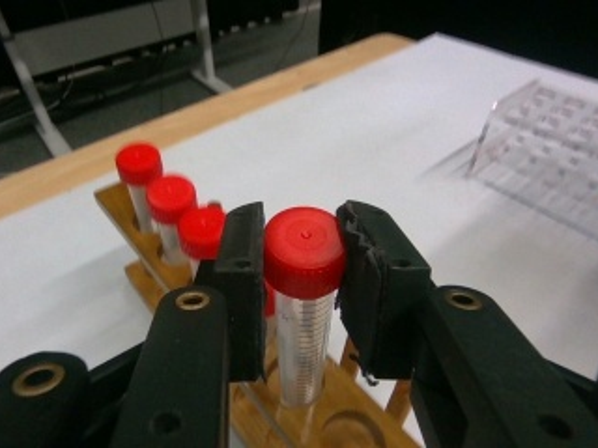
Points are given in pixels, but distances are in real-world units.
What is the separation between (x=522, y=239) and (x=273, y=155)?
23.5 centimetres

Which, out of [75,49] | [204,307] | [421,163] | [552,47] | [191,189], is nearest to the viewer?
[204,307]

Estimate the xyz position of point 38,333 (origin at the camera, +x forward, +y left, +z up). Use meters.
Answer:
(0.262, 0.178, -0.075)

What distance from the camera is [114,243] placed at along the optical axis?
0.32 meters

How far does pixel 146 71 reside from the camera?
2.00 m

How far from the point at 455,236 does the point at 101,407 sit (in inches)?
12.64

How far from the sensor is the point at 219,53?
2189mm

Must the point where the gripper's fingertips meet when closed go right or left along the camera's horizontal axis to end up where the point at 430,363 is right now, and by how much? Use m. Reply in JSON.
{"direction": "right", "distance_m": 0.023}

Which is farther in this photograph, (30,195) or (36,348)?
(30,195)

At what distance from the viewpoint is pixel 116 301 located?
28.2cm

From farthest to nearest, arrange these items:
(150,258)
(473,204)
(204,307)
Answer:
(473,204), (150,258), (204,307)

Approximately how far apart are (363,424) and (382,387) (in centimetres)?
9.6

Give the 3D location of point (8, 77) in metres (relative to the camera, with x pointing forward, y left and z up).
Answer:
(1.757, 1.341, 0.679)

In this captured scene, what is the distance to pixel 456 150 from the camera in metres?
0.43

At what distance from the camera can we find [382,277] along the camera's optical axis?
74mm

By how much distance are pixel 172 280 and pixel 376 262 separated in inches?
5.43

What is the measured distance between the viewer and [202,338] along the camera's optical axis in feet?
0.20

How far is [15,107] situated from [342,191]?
1.93m

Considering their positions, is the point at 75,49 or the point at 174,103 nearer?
the point at 75,49

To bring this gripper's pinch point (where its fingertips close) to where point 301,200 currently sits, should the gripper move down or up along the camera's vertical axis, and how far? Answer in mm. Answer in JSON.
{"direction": "up", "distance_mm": 29}

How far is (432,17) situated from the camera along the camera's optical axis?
4.217ft

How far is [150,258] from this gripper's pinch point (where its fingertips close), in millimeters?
115

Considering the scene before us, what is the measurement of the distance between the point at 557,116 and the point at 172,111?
1.60m

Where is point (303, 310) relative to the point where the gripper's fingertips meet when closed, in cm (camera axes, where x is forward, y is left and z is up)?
(-2.0, -0.1, -1.2)

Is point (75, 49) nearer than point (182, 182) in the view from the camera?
No

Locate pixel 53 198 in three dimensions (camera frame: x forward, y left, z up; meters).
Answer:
(0.360, 0.229, 0.024)

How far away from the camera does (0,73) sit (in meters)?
1.73
